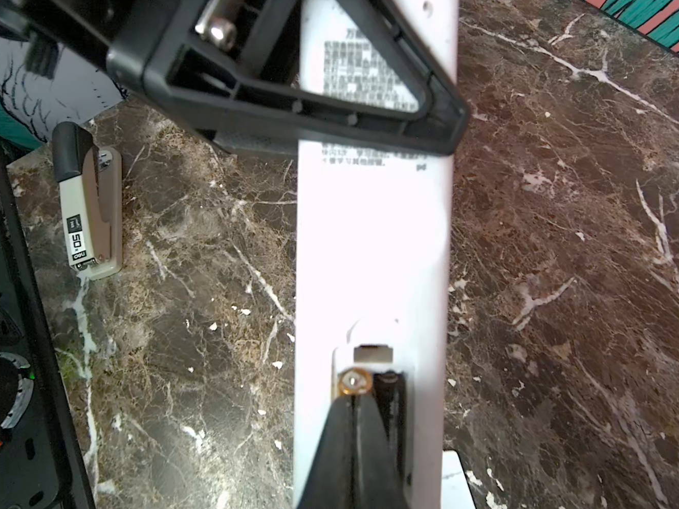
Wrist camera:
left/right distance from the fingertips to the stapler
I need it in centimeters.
left by 24.7
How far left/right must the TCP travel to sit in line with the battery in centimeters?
right by 0.3
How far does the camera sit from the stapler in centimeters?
33.4
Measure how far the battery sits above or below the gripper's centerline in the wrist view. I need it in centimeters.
up by 0.5
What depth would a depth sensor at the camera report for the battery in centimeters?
9.8
